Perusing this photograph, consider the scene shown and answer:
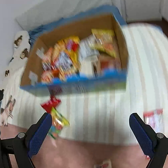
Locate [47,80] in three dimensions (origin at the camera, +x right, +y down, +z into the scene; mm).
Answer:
(-128, -11, 344)

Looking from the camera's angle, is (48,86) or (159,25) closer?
(48,86)

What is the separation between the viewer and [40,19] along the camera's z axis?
1.163 metres

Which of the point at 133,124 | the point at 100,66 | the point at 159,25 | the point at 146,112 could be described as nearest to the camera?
the point at 133,124

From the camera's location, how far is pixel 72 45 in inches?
14.85

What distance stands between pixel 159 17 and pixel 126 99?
74.92 inches

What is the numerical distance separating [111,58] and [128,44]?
91 millimetres

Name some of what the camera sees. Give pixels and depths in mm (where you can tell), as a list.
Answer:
- colourful candy bag (58, 123)
- red-and-white packet (153, 118): 223 mm
- red packet (50, 104): 305 mm
- cardboard box (116, 24): 277 mm

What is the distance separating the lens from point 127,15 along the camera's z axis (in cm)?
122.9

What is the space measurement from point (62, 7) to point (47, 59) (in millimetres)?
1119

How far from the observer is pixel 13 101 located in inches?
16.56

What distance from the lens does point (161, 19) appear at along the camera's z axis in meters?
1.177

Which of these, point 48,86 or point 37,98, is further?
point 37,98

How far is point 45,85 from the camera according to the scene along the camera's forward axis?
26.7cm

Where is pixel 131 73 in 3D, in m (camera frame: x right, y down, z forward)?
(0.145, -0.033, 0.290)

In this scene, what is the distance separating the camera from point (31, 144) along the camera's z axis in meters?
0.066

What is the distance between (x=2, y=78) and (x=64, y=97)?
95.7 centimetres

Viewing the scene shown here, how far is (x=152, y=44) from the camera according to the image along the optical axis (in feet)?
0.958
